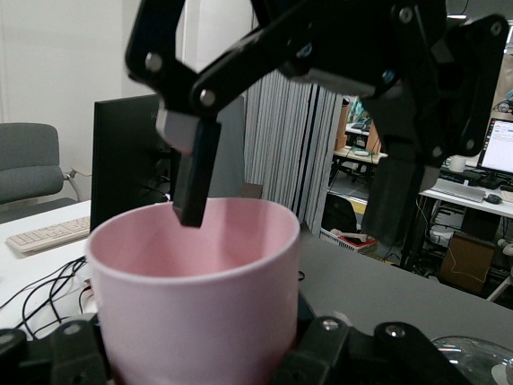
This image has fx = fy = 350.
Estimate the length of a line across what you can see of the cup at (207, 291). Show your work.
Actual size ~ 6.2 cm
Endpoints: (94, 291), (297, 291)
Size in pixels = 297 - 94 = 203 px
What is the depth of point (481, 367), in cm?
51.7
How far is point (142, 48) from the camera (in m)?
0.111
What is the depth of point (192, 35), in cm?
214.2
